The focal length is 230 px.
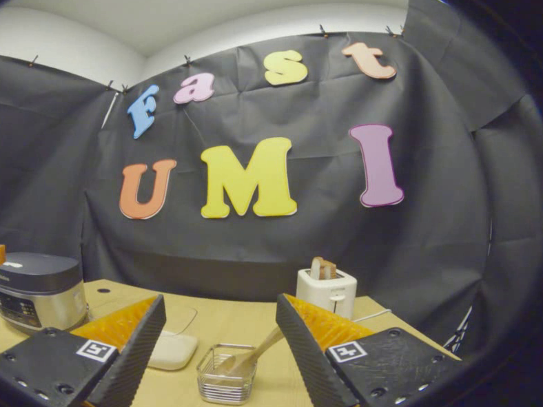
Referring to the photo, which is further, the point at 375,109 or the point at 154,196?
the point at 154,196

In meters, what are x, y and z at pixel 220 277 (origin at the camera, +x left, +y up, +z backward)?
(0.170, -0.296, -0.750)

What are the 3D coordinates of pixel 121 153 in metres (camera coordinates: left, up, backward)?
(0.797, 0.329, -1.015)

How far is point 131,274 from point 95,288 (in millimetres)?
193

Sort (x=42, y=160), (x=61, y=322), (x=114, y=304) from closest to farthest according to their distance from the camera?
(x=61, y=322), (x=114, y=304), (x=42, y=160)

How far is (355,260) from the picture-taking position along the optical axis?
681 millimetres

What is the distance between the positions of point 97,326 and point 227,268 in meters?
0.705

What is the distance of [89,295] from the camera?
0.573 meters

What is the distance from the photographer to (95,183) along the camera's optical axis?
0.957 metres

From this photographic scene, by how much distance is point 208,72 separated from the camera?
39.08 inches

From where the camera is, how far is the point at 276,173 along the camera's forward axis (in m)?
0.765

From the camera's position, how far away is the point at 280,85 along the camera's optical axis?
0.843 metres

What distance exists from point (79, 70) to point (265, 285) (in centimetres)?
199.8

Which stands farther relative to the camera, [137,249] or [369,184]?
[137,249]

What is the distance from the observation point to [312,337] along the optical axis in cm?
9.0

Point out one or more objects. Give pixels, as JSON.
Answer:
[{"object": "clear rice tub", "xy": [173, 347]}, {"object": "clear square chopstick holder", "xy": [225, 381]}]

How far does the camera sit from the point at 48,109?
24.31 inches

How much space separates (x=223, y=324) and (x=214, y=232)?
1.217 ft
